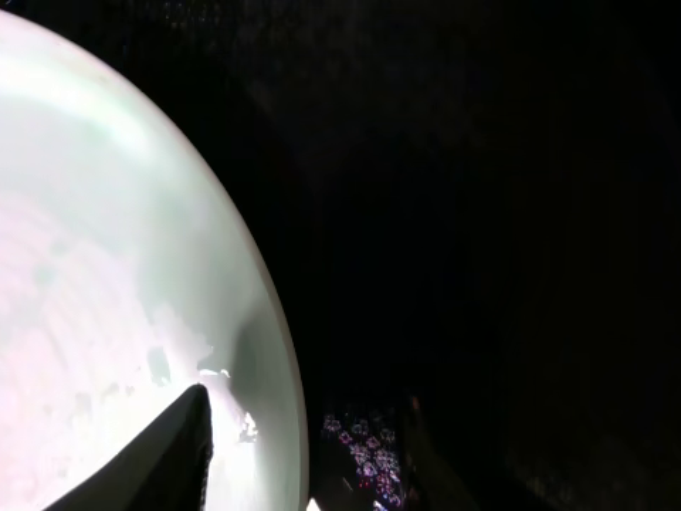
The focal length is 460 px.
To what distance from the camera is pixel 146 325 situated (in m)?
0.110

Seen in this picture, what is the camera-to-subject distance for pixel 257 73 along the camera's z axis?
104mm

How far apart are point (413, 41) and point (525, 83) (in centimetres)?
2.5

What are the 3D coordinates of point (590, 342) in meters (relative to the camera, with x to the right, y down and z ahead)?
(0.053, 0.018, 0.103)

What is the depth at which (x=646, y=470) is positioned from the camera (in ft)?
0.341

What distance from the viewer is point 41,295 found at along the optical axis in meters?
0.113

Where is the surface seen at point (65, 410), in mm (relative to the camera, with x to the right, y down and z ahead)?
(-72, 41, 114)

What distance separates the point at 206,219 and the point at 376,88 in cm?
4.8

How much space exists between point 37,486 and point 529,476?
0.408 ft

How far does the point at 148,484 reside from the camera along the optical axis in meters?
0.064

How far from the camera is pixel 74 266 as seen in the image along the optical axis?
0.111 metres

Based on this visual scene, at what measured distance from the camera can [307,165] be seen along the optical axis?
10.5cm

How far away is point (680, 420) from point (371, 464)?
65mm

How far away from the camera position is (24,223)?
0.111 meters

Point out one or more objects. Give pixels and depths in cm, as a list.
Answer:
- plate [14,284]: 11.3 cm
- tray [58,284]: 11.2 cm
